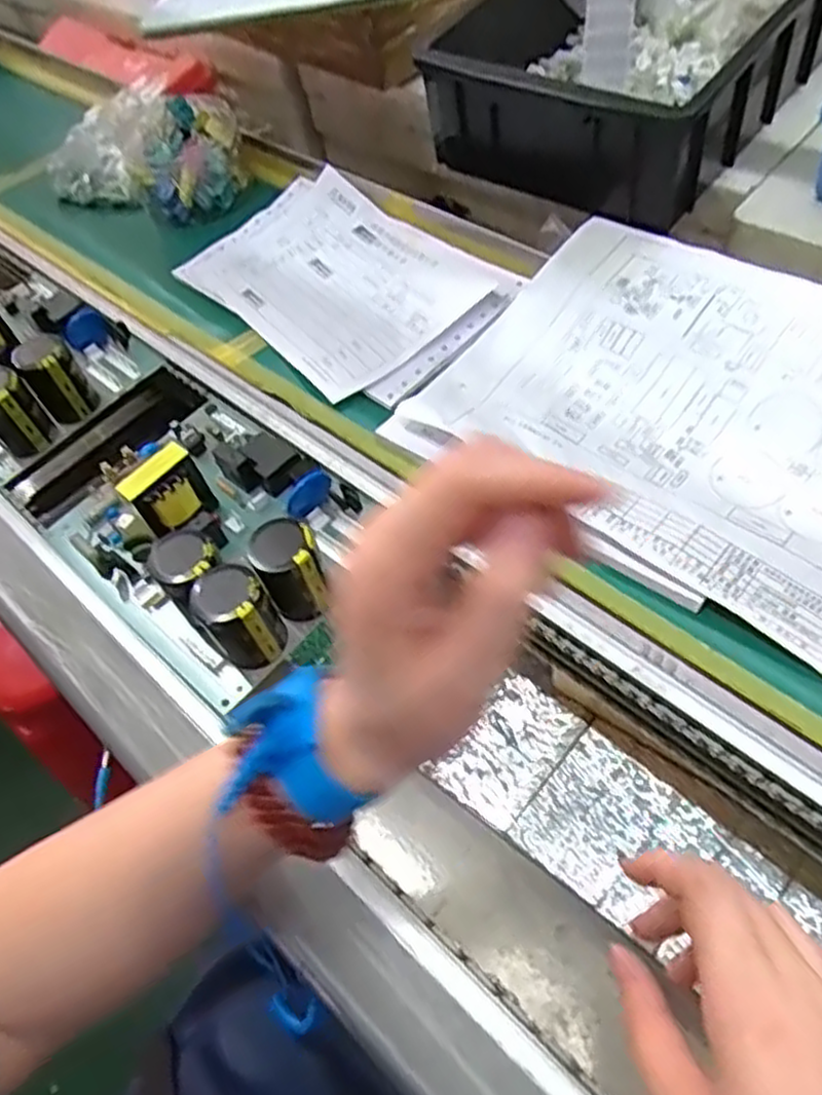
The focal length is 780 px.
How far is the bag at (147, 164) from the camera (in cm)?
72.2
